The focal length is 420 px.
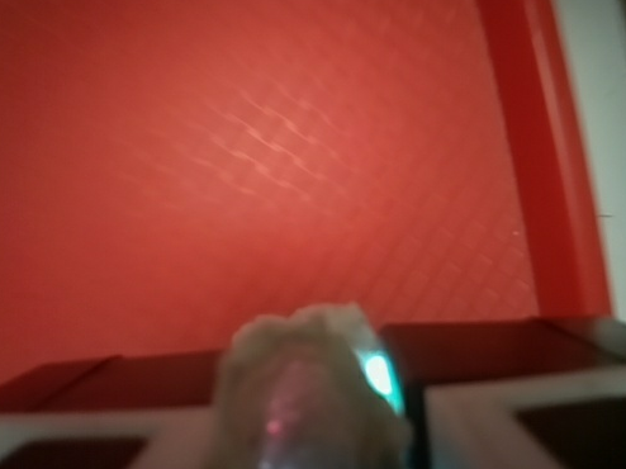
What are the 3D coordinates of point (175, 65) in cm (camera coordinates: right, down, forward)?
(-4.5, -5.6, 13.5)

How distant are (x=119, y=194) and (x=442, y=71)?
11.8 cm

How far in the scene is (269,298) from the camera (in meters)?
0.142

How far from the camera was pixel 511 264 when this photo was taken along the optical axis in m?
0.149

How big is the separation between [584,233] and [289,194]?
10.1cm

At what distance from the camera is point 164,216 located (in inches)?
5.41

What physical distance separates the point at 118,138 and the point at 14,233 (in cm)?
4.6

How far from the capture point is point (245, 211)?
0.140 meters

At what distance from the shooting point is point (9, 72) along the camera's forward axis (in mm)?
130

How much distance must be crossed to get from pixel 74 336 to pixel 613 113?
0.213m

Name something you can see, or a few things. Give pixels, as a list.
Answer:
- paper [311, 408]

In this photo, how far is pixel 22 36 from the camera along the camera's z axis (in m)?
0.130

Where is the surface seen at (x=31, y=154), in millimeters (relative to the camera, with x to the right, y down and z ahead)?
(-92, -26, 133)

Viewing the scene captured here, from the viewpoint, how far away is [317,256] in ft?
0.468

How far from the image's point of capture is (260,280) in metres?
0.142
